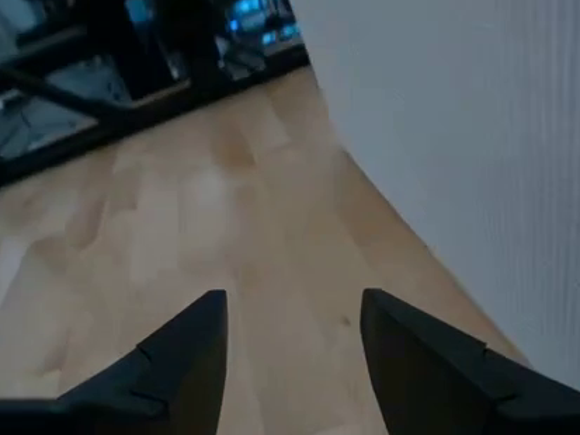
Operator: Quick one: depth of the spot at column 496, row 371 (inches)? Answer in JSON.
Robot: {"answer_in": 2.7}
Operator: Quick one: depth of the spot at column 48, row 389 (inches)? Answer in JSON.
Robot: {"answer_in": 11.1}
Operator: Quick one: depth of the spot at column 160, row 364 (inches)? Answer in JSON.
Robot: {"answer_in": 2.6}
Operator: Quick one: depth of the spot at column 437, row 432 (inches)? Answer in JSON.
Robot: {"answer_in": 2.8}
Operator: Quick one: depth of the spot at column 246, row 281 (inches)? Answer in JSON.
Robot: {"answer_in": 12.5}
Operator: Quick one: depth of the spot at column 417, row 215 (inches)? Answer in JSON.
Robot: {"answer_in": 11.0}
